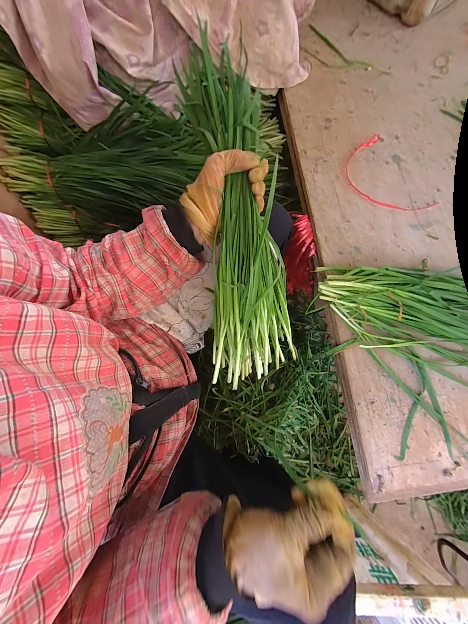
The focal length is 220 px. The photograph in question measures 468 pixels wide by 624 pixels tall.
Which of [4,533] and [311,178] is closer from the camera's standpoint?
[4,533]

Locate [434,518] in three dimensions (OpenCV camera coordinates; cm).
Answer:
(58.1, 59.8, 63.7)

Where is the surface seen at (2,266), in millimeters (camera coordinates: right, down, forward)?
(-184, -36, 176)

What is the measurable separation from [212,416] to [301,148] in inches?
22.75

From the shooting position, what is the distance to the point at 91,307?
0.281 metres

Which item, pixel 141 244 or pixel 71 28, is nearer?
pixel 141 244

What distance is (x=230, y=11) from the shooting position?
1.287 ft

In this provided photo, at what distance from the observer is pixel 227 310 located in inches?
11.02

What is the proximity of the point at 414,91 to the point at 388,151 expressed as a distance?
19.4 centimetres

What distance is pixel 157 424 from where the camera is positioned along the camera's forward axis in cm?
30.2

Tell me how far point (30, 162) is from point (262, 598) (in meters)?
0.823

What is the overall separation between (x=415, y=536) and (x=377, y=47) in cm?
129.3

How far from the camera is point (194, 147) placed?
498mm

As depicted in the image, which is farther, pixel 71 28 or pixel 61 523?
pixel 71 28

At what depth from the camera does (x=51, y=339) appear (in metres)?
0.199

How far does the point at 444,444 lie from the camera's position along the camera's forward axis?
0.326 m

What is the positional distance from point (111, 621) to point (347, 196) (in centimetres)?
63.9

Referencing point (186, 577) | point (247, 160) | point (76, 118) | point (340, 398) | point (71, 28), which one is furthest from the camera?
point (340, 398)

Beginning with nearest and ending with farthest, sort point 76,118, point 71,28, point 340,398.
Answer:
point 71,28 < point 76,118 < point 340,398

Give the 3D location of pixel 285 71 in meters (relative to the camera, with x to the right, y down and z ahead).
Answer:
(0.107, -0.503, 0.460)

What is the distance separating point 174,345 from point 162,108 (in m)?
0.500

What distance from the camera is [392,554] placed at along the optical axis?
0.419 meters

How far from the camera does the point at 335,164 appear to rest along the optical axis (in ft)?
1.452
